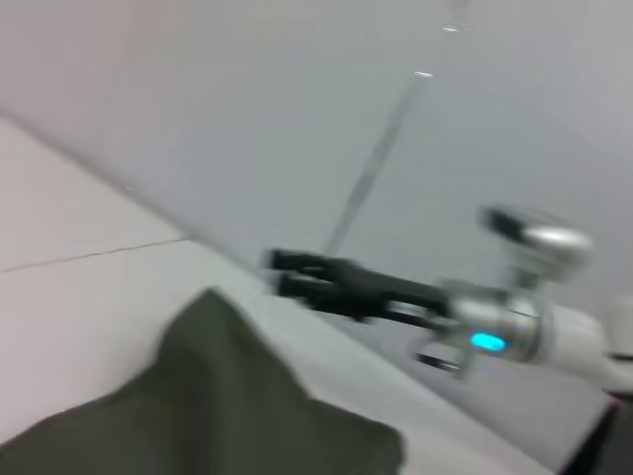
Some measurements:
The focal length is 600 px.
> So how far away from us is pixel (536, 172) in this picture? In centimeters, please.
Approximately 72.0 centimeters.
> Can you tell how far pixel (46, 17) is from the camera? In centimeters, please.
86.5 centimeters, roughly.
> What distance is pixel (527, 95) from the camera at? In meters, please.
Close to 0.712 meters.
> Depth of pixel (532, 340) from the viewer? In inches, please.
Approximately 19.5 inches.
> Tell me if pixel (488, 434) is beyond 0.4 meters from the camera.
yes
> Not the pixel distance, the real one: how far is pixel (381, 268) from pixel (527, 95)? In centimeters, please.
The distance is about 27.3 centimeters.
